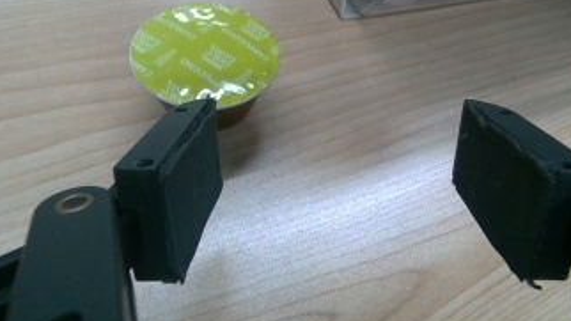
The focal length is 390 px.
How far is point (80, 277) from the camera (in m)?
0.053
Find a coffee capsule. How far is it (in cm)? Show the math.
Pixel: (204, 61)
Opposite edges: (142, 26), (264, 87)
Apparent size = sqrt((264 - 142)**2 + (87 - 26)**2) = 136 px
Actual size ~ 5.1 cm
Depth = focal length * actual size / apparent size = 390 * 5.1 / 136 = 14.6 cm
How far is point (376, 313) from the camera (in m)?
0.134
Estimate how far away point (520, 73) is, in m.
0.222
